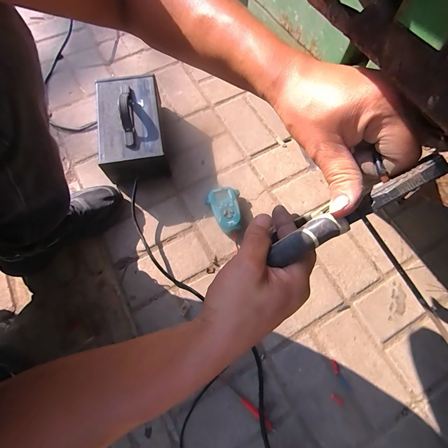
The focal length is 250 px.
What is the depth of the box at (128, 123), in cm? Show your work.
Edges: (118, 77), (133, 181)
Physical span ≈ 25.2 cm
Span in the image = √((133 - 118)² + (181 - 77)²) = 105 px
Distance = focal length × physical span / span in the image = 250 × 25.2 / 105 = 60.0 cm
